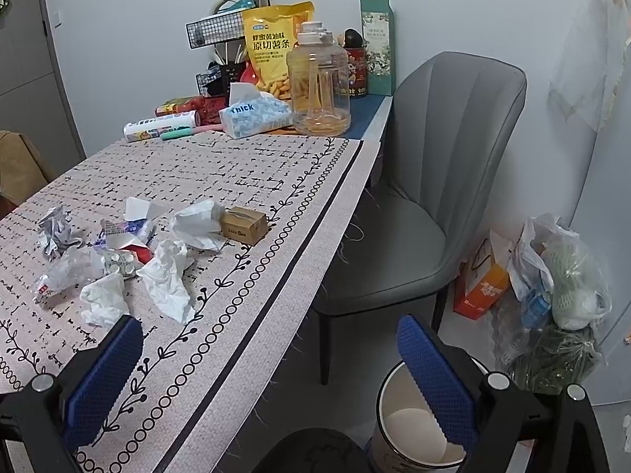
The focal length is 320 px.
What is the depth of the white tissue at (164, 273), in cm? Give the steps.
Actual size ≈ 7.2 cm
Edges: (163, 240), (166, 315)
Apparent size = sqrt((166 - 163)^2 + (315 - 240)^2) = 75 px
Depth = focal length * actual size / apparent size = 320 * 7.2 / 75 = 30.7 cm
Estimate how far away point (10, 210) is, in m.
0.699
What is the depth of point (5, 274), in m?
0.371
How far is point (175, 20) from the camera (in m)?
1.091
